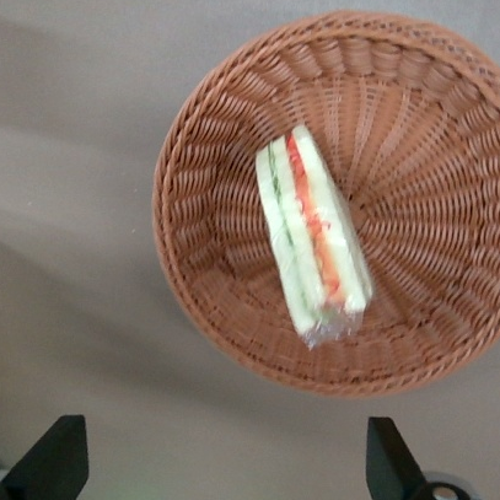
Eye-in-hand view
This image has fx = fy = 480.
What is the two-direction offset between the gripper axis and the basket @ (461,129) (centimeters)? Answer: right by 15.8; up by 12.4
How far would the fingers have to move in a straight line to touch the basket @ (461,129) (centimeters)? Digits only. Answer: 29.2
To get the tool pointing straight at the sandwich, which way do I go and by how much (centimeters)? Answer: right by 4.3; up by 5.0
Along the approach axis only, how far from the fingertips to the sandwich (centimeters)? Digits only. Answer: 16.4
